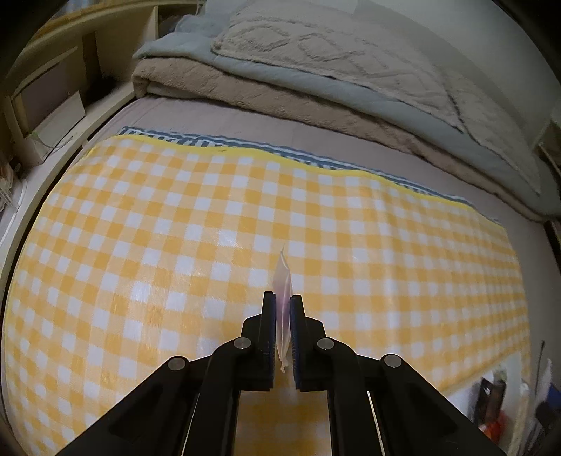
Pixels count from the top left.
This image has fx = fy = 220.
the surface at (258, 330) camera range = 0.092 m
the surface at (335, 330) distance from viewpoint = 0.171 m
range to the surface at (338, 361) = 0.069 m
